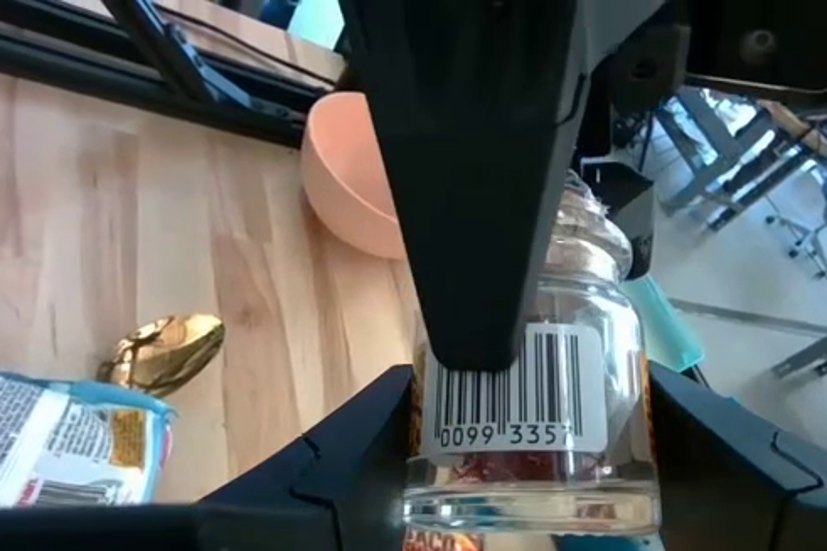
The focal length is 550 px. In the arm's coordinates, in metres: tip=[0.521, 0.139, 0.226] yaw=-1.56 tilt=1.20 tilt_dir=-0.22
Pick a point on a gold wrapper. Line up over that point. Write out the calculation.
Gold wrapper: at (165, 353)
Where the gripper would land: (534, 391)
Gap right in the picture ≈ -0.087 m
Gap up in the picture ≈ 0.118 m
Picture right, in the arm's axes = (cos(yaw), sin(yaw)) = (cos(-1.56), sin(-1.56)) = (0.011, -1.000)
Picture up, in the arm's axes = (-sin(yaw), cos(yaw)) = (1.000, 0.011)
Move = gap right · picture right + gap up · picture up = -0.087 · (0.011, -1.000) + 0.118 · (1.000, 0.011) = (0.117, 0.088) m
Goal = tip + move = (0.521, 0.139) + (0.117, 0.088) = (0.638, 0.227) m
Length of the move = √(0.117² + 0.088²) = 0.146 m
Already lined up (within 0.02 m)? 0.146 ≥ 0.02, so no
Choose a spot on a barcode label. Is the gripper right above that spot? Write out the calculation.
Barcode label: at (509, 396)
Where the gripper would land: (534, 391)
Gap right in the picture ≈ -0.018 m
Gap up in the picture ≈ -0.018 m
Picture right, in the arm's axes = (cos(yaw), sin(yaw)) = (cos(-1.56), sin(-1.56)) = (0.011, -1.000)
Picture up, in the arm's axes = (-sin(yaw), cos(yaw)) = (1.000, 0.011)
Move = gap right · picture right + gap up · picture up = -0.018 · (0.011, -1.000) + (-0.018) · (1.000, 0.011) = (-0.018, 0.018) m
Goal = tip + move = (0.521, 0.139) + (-0.018, 0.018) = (0.503, 0.157) m
Length of the move = √((-0.018)² + 0.018²) = 0.025 m
Lined up (within 0.02 m)? 0.025 ≥ 0.02, so no
